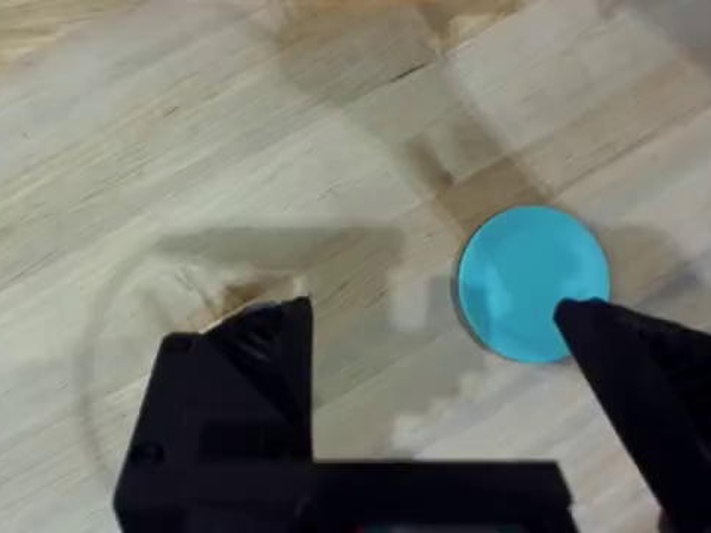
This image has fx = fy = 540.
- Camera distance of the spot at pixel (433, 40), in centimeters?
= 41.4
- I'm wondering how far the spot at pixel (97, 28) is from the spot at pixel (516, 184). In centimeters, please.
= 32.7
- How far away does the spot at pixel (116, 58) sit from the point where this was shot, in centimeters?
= 37.5
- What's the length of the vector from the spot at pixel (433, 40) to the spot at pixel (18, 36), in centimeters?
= 30.0
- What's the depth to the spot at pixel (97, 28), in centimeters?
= 37.4
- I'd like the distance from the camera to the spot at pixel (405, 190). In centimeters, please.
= 40.5
